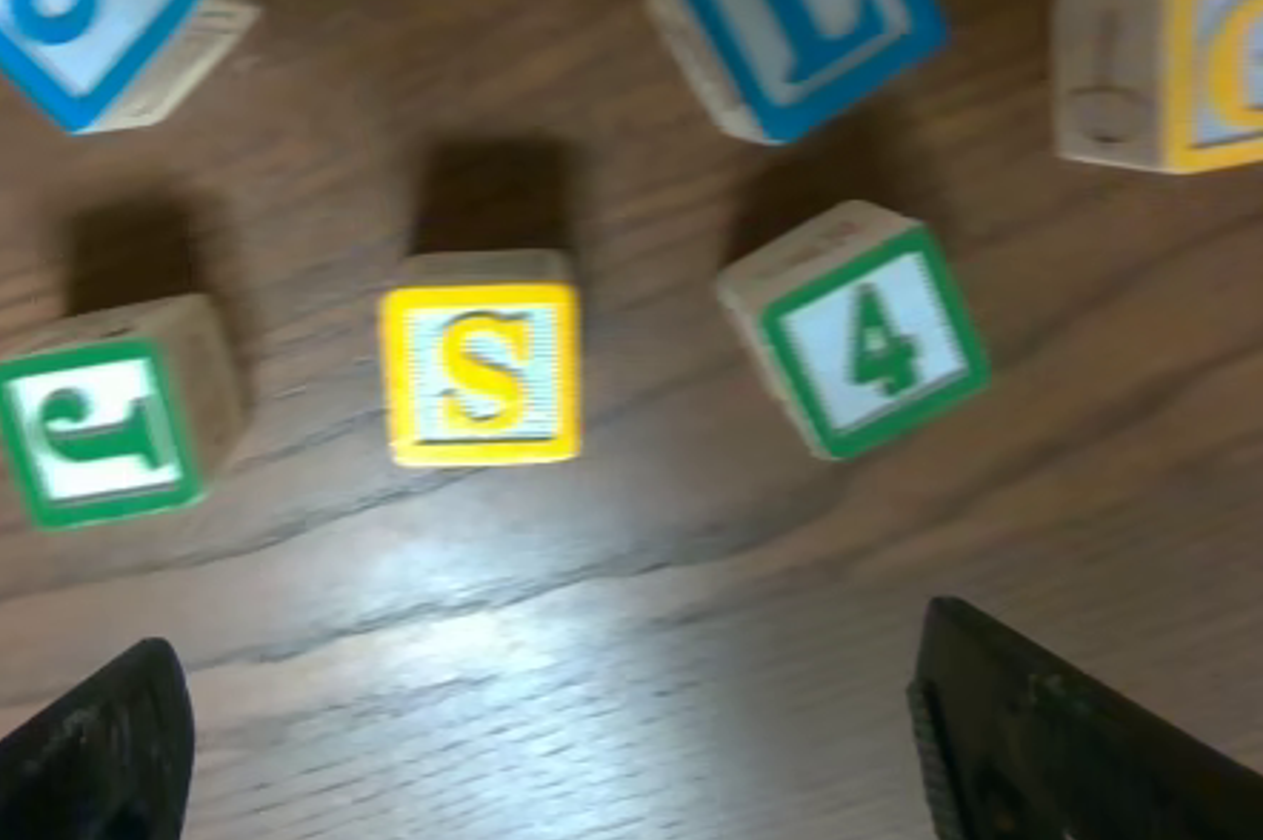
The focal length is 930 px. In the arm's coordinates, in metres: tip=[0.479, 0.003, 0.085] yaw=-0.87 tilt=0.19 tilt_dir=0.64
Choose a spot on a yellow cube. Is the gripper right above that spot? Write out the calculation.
Yellow cube: at (481, 307)
Spot straight below the gripper: (522, 431)
Gap right in the picture ≈ -0.006 m
Gap up in the picture ≈ 0.031 m
Picture right, in the arm's axes = (cos(yaw), sin(yaw)) = (cos(-0.87), sin(-0.87)) = (0.645, -0.764)
Picture up, in the arm's axes = (-sin(yaw), cos(yaw)) = (0.764, 0.645)
Move = gap right × picture right + gap up × picture up = -0.006 × (0.645, -0.764) + 0.031 × (0.764, 0.645) = (0.020, 0.025) m
New position = tip + move = (0.479, 0.003) + (0.020, 0.025) = (0.499, 0.028) m
Length of the move = √(0.020² + 0.025²) = 0.032 m
Lined up (within 0.02 m)? 0.032 ≥ 0.02, so no
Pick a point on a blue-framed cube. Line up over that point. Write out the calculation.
Blue-framed cube: at (798, 12)
Spot straight below the gripper: (522, 431)
Gap right in the picture ≈ 0.039 m
Gap up in the picture ≈ 0.074 m
Picture right, in the arm's axes = (cos(yaw), sin(yaw)) = (cos(-0.87), sin(-0.87)) = (0.645, -0.764)
Picture up, in the arm's axes = (-sin(yaw), cos(yaw)) = (0.764, 0.645)
Move = gap right × picture right + gap up × picture up = 0.039 × (0.645, -0.764) + 0.074 × (0.764, 0.645) = (0.082, 0.018) m
New position = tip + move = (0.479, 0.003) + (0.082, 0.018) = (0.561, 0.021) m
Length of the move = √(0.082² + 0.018²) = 0.084 m
Lined up to begin with (within 0.02 m)? 0.084 ≥ 0.02, so no
